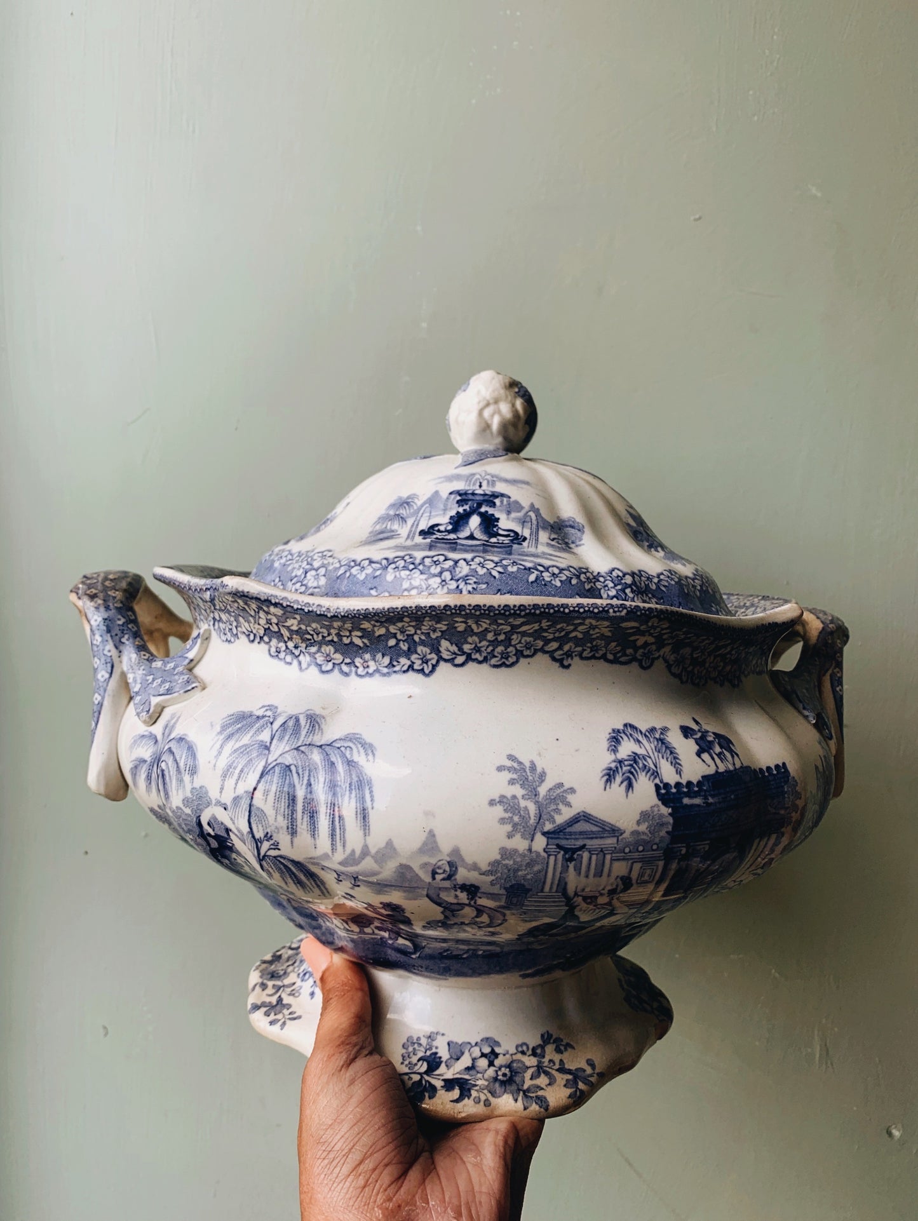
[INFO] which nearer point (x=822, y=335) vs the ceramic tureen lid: the ceramic tureen lid
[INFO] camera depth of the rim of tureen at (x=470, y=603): 47.5 centimetres
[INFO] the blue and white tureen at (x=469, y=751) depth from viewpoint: 48.6 centimetres
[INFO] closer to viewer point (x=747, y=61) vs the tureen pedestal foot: the tureen pedestal foot
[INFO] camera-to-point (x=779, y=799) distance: 53.0 centimetres
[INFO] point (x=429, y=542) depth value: 55.0 centimetres
